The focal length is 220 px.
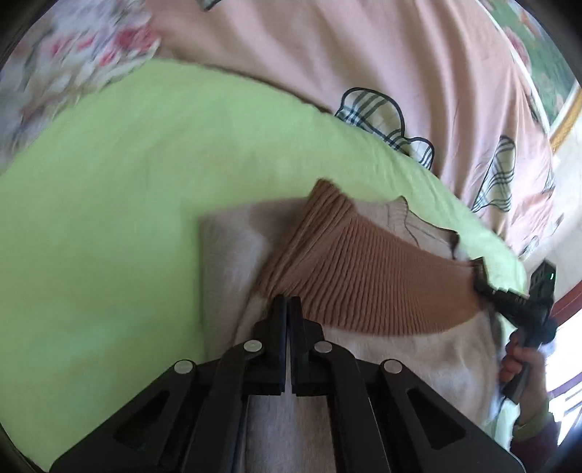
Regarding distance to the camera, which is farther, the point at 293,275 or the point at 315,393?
the point at 293,275

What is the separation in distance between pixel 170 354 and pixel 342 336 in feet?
0.32

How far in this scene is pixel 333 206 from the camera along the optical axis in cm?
13.6

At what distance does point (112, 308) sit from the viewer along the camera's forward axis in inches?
3.16

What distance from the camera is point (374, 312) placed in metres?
0.14

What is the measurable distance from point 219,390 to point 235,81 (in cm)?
26.0

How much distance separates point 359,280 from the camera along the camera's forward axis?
14.9cm

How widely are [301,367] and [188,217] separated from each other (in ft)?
0.32

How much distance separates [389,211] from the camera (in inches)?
7.98

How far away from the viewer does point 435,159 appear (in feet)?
0.96

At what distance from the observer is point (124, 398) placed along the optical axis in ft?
0.21

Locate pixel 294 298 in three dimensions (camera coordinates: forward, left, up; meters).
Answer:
(0.115, -0.004, -0.028)

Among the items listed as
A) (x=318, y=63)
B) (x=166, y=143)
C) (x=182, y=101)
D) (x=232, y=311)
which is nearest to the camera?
(x=232, y=311)

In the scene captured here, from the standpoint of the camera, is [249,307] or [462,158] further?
[462,158]

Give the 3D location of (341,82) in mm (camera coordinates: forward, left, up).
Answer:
(216, -67, 198)

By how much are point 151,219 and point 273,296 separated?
79mm

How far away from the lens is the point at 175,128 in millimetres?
138

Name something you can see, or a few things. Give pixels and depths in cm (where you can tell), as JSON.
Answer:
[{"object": "light green cloth", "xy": [109, 218], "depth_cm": 9.6}, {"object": "floral fabric", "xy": [73, 61]}, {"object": "brown ribbed hem band", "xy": [363, 269]}, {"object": "pink bedsheet", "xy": [327, 47]}, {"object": "small cream knit garment", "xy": [228, 254], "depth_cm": 11.4}]
